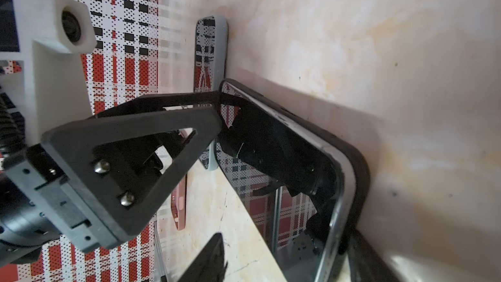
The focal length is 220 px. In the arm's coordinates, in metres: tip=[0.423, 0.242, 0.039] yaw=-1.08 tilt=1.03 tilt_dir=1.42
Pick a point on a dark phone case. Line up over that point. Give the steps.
Dark phone case: at (352, 154)
Where the gripper would land: (301, 239)
Gap right in the picture ≈ 0.023 m
Gap up in the picture ≈ 0.038 m
Picture right, in the arm's axes = (cos(yaw), sin(yaw)) = (cos(-1.08), sin(-1.08)) = (0.471, -0.882)
Picture up, in the arm's axes = (-sin(yaw), cos(yaw)) = (0.882, 0.471)
Move = gap right · picture right + gap up · picture up = 0.023 · (0.471, -0.882) + 0.038 · (0.882, 0.471) = (0.044, -0.002) m
Goal = tip + move = (0.423, 0.242) + (0.044, -0.002) = (0.467, 0.240) m
Length of the move = √(0.044² + (-0.002)²) = 0.044 m
Lined up before moving (within 0.02 m)? 0.044 ≥ 0.02, so no
